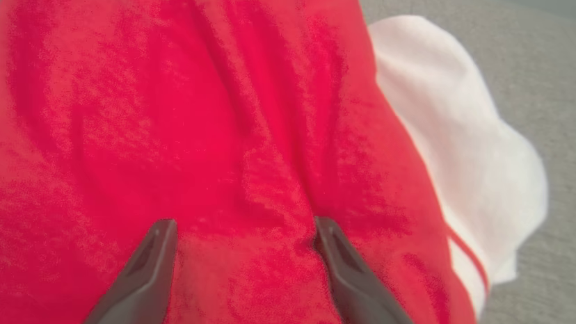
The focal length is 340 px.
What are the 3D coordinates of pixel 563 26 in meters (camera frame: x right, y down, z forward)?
(0.188, -0.093, 0.253)

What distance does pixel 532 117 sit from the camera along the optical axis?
7.01 inches

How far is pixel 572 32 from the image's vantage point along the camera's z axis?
250mm

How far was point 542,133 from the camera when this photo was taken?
171 millimetres

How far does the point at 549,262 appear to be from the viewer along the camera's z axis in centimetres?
13.0

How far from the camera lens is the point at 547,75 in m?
0.205

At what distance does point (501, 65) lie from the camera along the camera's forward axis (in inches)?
8.03

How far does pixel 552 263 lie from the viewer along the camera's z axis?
13.0 cm

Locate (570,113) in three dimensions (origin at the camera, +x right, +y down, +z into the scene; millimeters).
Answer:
(142, -24, 185)

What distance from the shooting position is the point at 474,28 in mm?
228

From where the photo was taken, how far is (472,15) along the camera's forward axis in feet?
0.786
